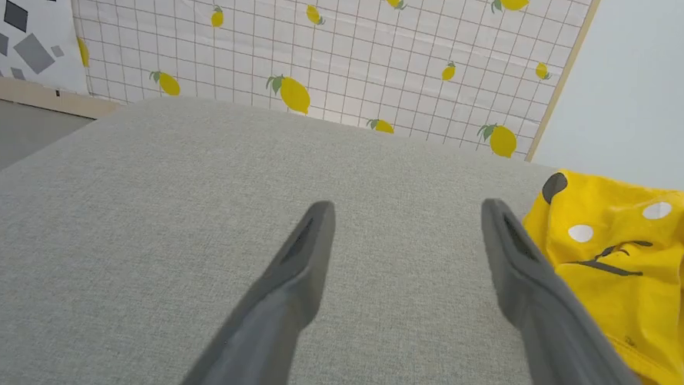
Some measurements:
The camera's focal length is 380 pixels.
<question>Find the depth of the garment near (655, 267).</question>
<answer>Somewhere near 0.197 metres.</answer>
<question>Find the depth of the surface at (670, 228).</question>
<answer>Somewhere near 0.203 metres.</answer>
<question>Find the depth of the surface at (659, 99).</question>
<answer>Somewhere near 1.036 metres.</answer>
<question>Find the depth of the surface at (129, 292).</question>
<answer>Somewhere near 0.249 metres.</answer>
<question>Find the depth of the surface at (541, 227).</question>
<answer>Somewhere near 0.288 metres.</answer>
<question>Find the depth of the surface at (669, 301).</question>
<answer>Somewhere near 0.195 metres.</answer>
